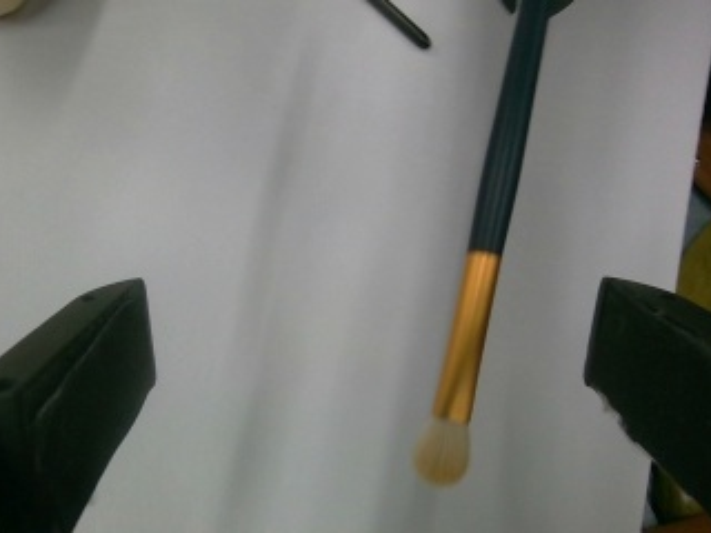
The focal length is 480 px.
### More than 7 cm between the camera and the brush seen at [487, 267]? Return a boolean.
true

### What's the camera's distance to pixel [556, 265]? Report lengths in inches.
about 7.9 in

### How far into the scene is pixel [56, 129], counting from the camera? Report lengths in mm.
about 185 mm

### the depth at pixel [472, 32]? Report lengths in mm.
about 219 mm

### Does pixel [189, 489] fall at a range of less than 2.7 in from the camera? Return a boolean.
false

